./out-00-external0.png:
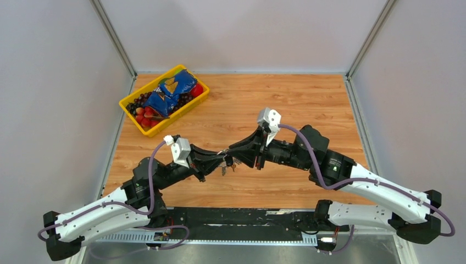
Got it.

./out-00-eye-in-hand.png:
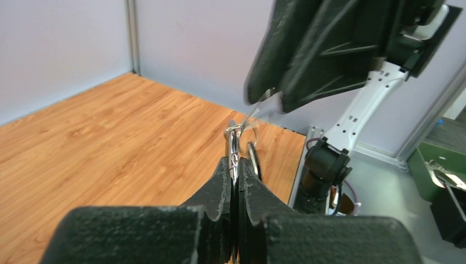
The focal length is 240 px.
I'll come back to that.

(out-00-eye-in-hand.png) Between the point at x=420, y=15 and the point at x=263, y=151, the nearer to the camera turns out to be the point at x=420, y=15.
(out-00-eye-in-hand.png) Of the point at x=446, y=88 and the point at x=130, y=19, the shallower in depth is the point at x=446, y=88.
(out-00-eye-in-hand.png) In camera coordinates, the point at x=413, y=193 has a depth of 64.2 cm.
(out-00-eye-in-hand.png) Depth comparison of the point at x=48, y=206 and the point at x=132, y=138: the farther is the point at x=132, y=138.
